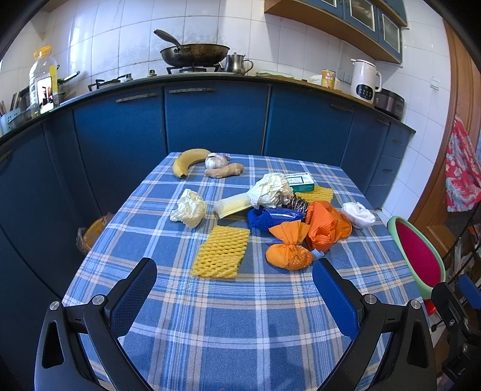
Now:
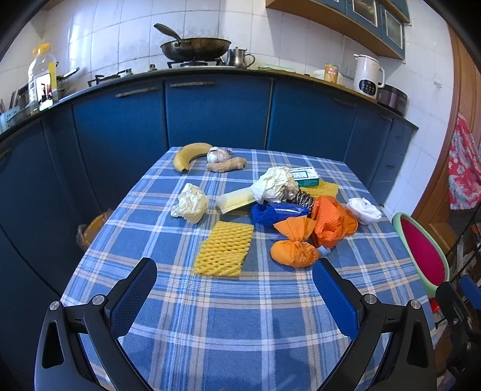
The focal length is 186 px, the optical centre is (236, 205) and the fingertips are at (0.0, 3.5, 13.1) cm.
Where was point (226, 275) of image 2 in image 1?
[223, 277]
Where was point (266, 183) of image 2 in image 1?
[262, 188]
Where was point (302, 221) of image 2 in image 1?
[296, 226]
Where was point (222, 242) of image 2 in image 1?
[219, 246]
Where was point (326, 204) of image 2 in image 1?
[320, 209]
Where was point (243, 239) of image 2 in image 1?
[239, 243]
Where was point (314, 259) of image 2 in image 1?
[307, 261]
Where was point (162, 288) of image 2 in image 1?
[162, 289]
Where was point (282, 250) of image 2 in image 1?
[277, 253]
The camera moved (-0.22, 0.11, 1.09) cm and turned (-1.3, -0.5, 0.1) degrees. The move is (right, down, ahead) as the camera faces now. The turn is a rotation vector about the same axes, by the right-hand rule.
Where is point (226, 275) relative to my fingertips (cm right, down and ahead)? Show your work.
Same point in image 1: (223, 277)
Lens distortion: small
With the camera's turn undone = (223, 277) rotated by (1.3, 0.5, -0.1) degrees = (225, 272)
Shift in y = 272 - 275 = -3 px, too small to triangulate
Depth by eye ≈ 20.2 cm
Right of the camera ≈ -1.1 cm
Down from the camera ≈ 8.0 cm
From the fingertips = (right, down, depth) - fingertips = (-1.1, 8.0, 20.2) - (0.0, 3.5, 13.1) = (-1.1, 4.5, 7.1) cm
Between the fingers? no
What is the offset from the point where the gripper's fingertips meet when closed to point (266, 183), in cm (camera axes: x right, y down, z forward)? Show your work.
Same point in image 1: (262, 188)
Lens distortion: small
With the camera's turn undone = (262, 188) rotated by (1.3, 0.5, -0.1) degrees = (264, 184)
Shift in x = 264 - 266 = -2 px, too small to triangulate
Depth by eye ≈ 25.6 cm
Right of the camera = (x - centre x) · depth / focal length = (266 - 236) · 25.6 / 186 = 4.1 cm
Down from the camera = (y - centre y) · depth / focal length = (183 - 205) · 25.6 / 186 = -3.0 cm
From the fingertips = (right, down, depth) - fingertips = (4.1, -3.0, 25.6) - (0.0, 3.5, 13.1) = (4.1, -6.5, 12.5) cm
Between the fingers? no
